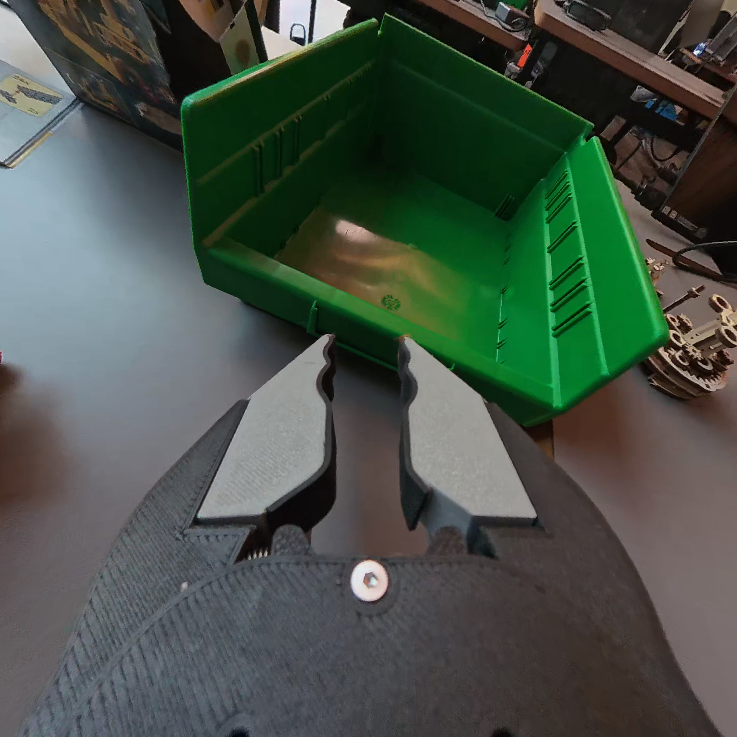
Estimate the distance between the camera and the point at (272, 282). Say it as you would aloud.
one hundred fifty-two millimetres
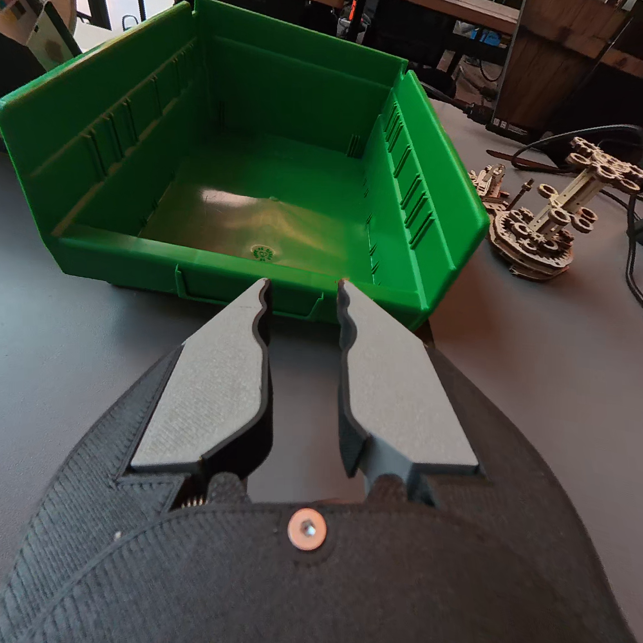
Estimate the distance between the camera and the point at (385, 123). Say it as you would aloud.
three hundred twenty-five millimetres
